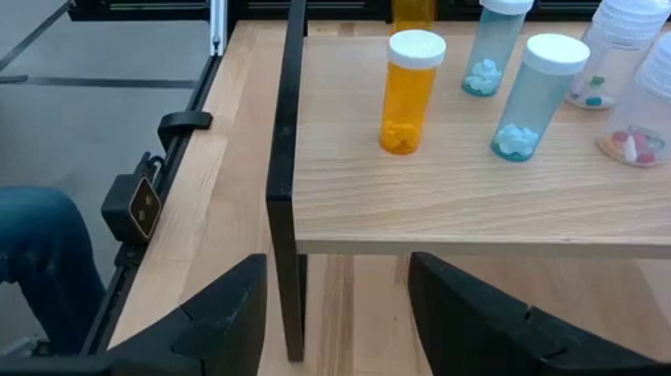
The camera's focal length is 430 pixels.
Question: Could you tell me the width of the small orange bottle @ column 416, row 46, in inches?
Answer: My estimate is 0.9 in.

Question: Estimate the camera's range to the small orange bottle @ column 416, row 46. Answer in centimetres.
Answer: Roughly 19.9 cm.

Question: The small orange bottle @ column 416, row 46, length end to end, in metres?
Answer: About 0.063 m, I think.

